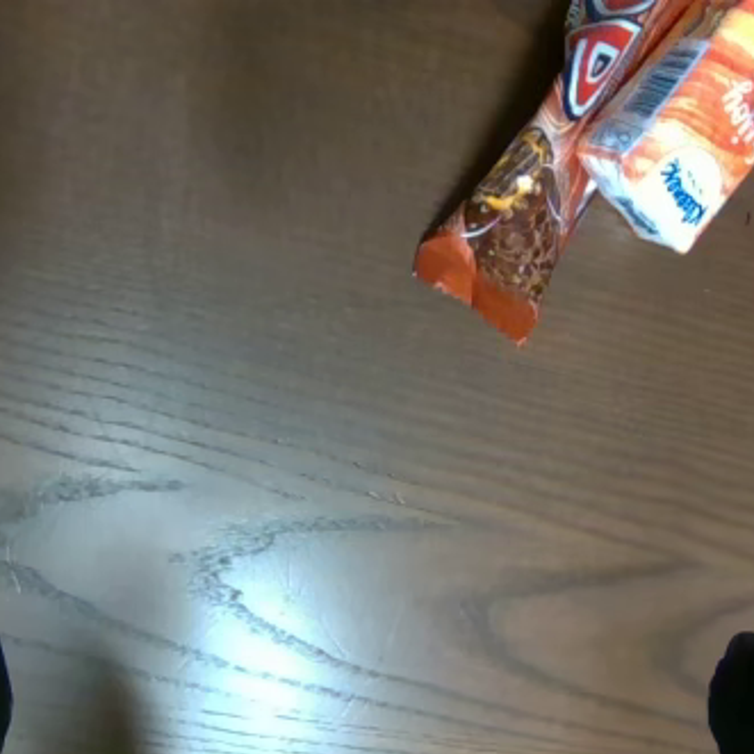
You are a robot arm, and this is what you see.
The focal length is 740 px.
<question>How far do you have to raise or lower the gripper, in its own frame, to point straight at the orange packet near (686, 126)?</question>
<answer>Up: 51mm</answer>
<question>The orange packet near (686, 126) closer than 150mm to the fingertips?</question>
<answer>No</answer>
